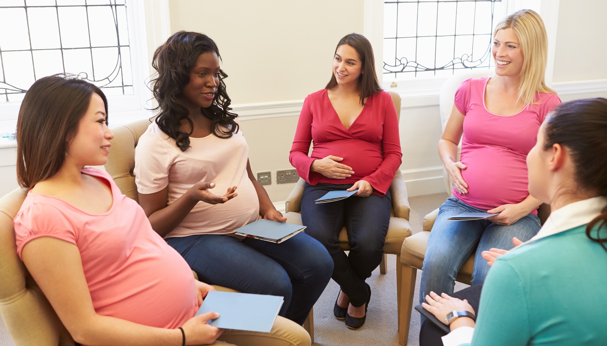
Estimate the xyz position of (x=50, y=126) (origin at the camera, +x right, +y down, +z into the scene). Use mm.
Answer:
(-612, -112, 1094)

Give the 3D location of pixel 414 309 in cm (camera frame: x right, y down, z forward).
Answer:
(59, 73, 241)

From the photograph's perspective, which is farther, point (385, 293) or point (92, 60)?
point (92, 60)

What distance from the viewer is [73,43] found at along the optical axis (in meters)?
2.95

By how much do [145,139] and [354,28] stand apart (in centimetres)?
206

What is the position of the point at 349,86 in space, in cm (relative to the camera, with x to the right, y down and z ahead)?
(24, -45, 236)

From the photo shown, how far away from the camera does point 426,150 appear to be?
377 cm

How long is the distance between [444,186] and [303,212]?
2.19m

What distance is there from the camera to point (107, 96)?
3.06 metres

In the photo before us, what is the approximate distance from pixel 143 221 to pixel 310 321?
3.34 feet

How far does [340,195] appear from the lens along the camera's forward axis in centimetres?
199

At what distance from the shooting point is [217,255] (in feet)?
5.28

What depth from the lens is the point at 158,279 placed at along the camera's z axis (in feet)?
3.99

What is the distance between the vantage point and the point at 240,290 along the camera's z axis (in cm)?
156

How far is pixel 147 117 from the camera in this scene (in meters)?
3.07

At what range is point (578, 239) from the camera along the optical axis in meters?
0.84

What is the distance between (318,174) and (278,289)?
0.81 meters

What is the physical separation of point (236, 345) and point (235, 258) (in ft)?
1.18

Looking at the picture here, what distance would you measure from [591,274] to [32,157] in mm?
1231

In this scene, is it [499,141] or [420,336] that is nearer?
[420,336]

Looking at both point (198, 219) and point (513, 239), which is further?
point (198, 219)

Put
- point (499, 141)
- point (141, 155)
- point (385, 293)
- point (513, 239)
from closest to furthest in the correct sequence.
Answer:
point (513, 239) < point (141, 155) < point (499, 141) < point (385, 293)

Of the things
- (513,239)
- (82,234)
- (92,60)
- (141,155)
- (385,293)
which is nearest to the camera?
(82,234)
